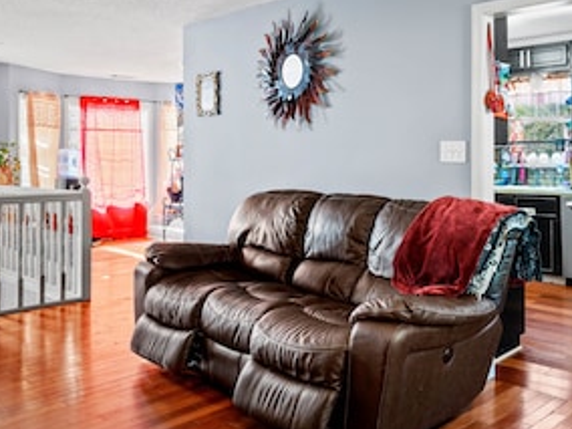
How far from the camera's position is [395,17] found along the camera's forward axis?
3.66 m

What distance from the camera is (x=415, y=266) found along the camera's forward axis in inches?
112

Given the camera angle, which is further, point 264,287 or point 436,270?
point 264,287

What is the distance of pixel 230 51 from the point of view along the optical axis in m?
5.11

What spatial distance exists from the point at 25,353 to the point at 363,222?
7.22 ft

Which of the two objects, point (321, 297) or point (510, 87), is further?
point (510, 87)

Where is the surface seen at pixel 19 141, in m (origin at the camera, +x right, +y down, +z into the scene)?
(-3.55, -1.03, 8.57)

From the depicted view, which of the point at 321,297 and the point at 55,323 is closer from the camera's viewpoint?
the point at 321,297

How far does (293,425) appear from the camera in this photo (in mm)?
2396

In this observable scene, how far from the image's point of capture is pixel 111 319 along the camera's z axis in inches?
181

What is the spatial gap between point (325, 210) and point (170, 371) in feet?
3.90

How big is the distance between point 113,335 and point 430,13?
2.94 metres

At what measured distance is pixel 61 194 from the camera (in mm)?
5108

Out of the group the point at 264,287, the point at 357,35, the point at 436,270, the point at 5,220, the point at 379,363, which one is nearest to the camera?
the point at 379,363

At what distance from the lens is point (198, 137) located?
220 inches

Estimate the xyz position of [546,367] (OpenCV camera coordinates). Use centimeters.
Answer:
(147, 85, 318)

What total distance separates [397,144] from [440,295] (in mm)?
1408

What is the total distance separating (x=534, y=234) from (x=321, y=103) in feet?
6.34

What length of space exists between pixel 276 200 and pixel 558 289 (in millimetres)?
2859

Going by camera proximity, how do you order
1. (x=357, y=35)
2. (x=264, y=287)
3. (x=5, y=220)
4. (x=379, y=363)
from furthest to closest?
(x=5, y=220) → (x=357, y=35) → (x=264, y=287) → (x=379, y=363)

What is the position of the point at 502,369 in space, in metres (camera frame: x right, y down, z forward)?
(1.21, 0.86, 3.19)

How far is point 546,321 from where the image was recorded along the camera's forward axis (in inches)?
159

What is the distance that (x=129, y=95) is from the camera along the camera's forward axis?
9649 mm
